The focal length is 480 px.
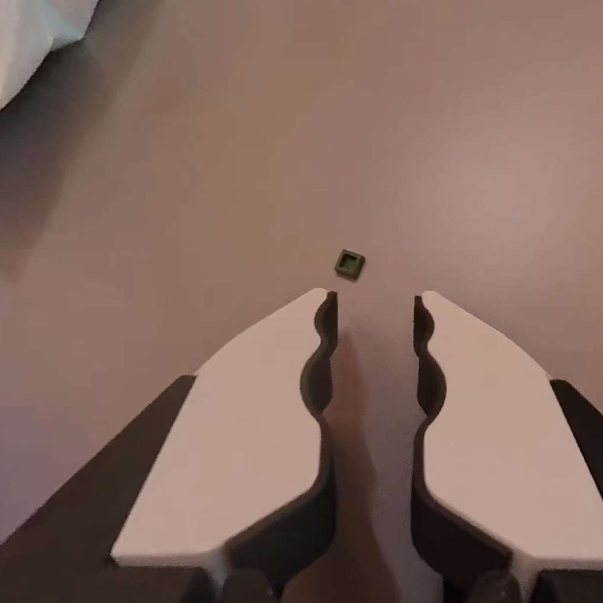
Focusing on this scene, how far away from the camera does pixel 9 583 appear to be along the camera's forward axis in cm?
6.3

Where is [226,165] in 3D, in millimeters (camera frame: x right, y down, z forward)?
(-26, -51, 194)

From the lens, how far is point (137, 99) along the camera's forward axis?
22.2 centimetres

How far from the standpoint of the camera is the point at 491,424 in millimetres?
78

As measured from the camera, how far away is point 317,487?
70 mm

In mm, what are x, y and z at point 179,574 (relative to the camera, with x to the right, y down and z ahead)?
(-15, 35, 61)

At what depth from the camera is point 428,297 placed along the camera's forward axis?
118mm

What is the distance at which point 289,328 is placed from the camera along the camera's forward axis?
10.9cm

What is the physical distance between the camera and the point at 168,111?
0.21 meters

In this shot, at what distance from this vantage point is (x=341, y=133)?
0.585ft

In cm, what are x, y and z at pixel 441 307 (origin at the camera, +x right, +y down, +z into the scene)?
(3.5, 0.2, 11.3)

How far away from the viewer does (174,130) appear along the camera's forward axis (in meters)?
0.21
